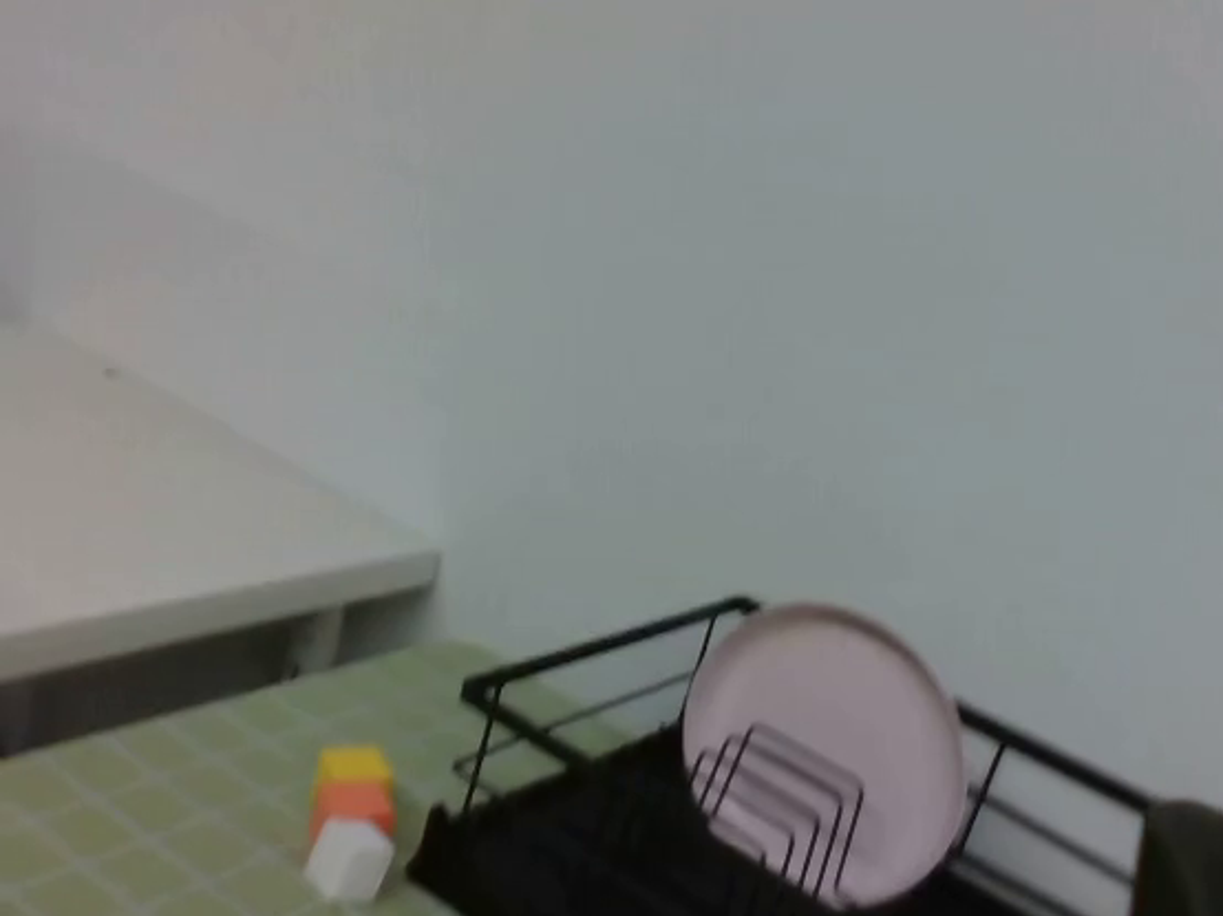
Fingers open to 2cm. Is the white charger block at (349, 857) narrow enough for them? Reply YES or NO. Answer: NO.
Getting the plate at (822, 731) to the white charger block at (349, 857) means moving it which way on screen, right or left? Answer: left
